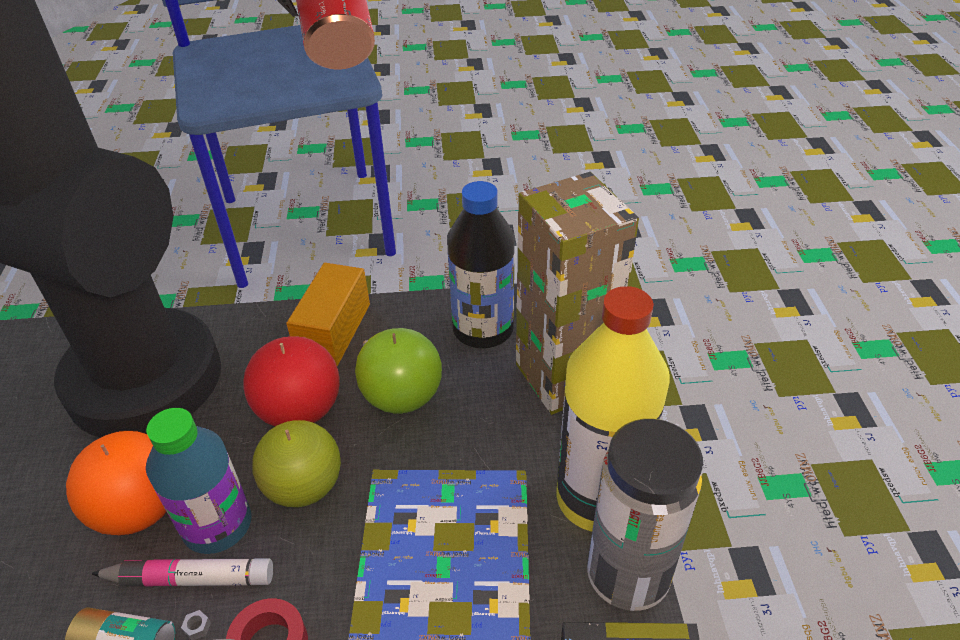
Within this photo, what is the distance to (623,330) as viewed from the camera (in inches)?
18.58

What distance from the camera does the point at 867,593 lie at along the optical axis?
1.334 m

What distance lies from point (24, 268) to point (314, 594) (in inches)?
12.48

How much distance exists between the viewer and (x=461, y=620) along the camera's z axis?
0.533 meters

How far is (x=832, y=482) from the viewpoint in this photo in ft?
4.907

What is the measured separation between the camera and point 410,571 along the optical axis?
56.0 centimetres

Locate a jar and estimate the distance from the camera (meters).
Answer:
(643, 512), 0.461 meters

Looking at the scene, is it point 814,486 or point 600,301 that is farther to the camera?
point 814,486

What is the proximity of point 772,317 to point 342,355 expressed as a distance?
1362mm

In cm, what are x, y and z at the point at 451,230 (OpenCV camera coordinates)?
(-2.5, -7.8, 67.9)

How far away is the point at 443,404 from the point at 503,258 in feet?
0.460

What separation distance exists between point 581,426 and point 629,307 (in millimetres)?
96

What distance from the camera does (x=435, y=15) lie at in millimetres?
3090

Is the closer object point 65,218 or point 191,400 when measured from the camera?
point 65,218

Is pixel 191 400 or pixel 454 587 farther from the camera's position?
pixel 191 400

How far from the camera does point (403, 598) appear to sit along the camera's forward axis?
1.789 feet

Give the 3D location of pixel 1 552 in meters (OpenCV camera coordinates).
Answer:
(-0.367, 0.178, 0.596)

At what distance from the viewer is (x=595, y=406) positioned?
0.500 m

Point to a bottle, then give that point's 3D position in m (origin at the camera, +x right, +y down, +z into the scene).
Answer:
(481, 269), at (0.001, -0.044, 0.672)
